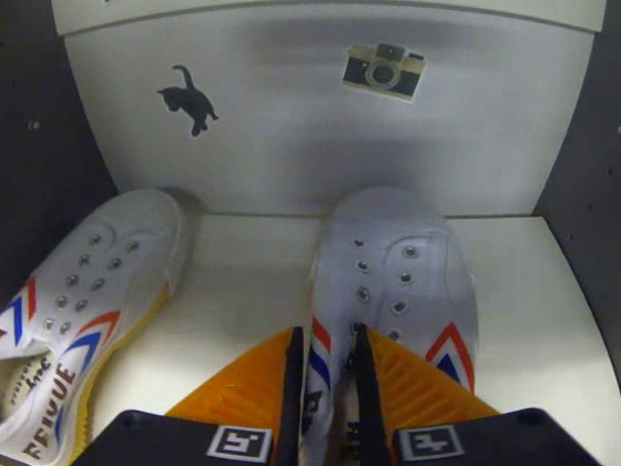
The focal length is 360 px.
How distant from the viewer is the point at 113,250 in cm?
19.9

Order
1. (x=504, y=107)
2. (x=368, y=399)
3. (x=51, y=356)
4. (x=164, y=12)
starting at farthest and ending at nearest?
(x=504, y=107)
(x=164, y=12)
(x=51, y=356)
(x=368, y=399)

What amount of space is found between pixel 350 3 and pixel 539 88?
5.29 inches

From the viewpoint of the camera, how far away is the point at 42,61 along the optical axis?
161 mm

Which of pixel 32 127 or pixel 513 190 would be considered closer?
pixel 32 127

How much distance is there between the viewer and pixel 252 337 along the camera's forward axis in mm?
199

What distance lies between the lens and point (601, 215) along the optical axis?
17.4cm

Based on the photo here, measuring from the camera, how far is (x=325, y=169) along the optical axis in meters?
0.248

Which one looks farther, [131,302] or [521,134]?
[521,134]

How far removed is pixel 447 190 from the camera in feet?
0.832

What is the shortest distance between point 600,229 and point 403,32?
0.604ft

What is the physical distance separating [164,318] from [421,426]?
0.176 m

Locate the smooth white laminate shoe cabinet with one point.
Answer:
(303, 143)

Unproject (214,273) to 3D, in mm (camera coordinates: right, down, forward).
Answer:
(-64, 32, 235)

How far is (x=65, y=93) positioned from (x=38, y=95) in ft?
0.097

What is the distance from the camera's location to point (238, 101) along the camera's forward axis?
8.39 inches

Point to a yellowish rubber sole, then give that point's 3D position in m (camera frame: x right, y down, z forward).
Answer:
[83, 416], at (-0.117, 0.113, 0.136)

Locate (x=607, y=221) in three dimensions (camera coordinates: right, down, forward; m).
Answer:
(0.179, -0.001, 0.168)

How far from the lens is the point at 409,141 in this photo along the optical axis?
0.225 meters
